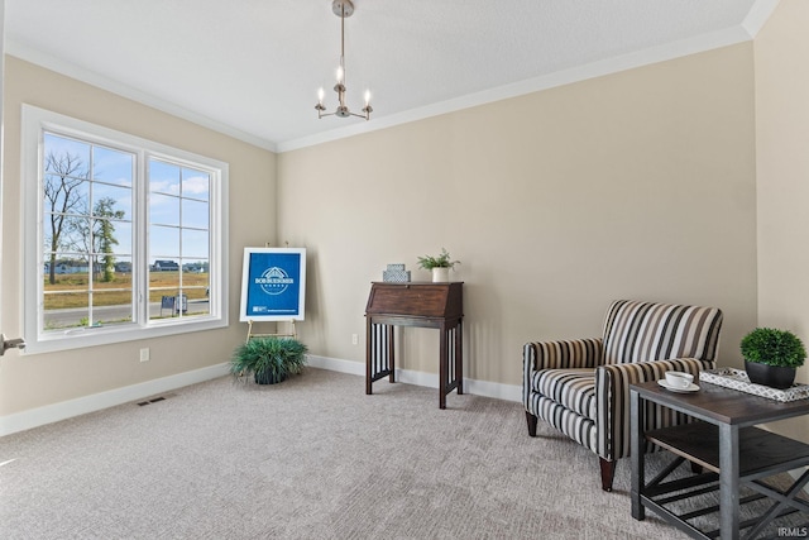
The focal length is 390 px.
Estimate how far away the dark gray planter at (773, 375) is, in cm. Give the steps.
Opposite edges: (744, 370), (795, 377)
Actual span ≈ 23.0 cm
Span in the image = √((795 − 744)² + (377 − 370)²) = 51 px
Depth = focal length × actual span ÷ span in the image = 390 × 23.0 ÷ 51 = 175.9 cm
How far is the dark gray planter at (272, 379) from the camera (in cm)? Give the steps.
Opposite edges: (254, 378), (287, 378)
Actual span ≈ 33.0 cm
Span in the image = 287 − 254 = 33 px
Depth = focal length × actual span ÷ span in the image = 390 × 33.0 ÷ 33 = 390.0 cm
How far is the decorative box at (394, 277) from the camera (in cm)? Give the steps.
Opposite edges: (382, 276), (410, 277)
Actual span ≈ 26.9 cm
Span in the image = √((410 − 382)² + (277 − 276)²) = 28 px
Depth = focal length × actual span ÷ span in the image = 390 × 26.9 ÷ 28 = 374.7 cm
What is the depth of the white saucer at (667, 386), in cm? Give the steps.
Opposite edges: (658, 384), (700, 389)
Actual span ≈ 19.8 cm
Span in the image = √((700 − 658)² + (389 − 384)²) = 42 px
Depth = focal length × actual span ÷ span in the image = 390 × 19.8 ÷ 42 = 183.9 cm
